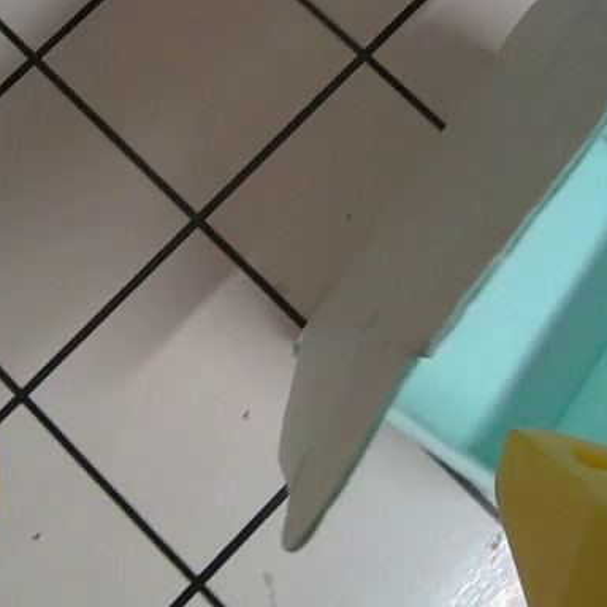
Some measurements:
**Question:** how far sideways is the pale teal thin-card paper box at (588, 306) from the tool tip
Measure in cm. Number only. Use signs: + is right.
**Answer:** +13.9

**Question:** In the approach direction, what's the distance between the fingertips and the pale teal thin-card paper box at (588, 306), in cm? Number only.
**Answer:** 14.2

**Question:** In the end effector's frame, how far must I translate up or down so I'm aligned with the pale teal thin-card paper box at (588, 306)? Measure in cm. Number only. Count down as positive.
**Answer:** +6.6

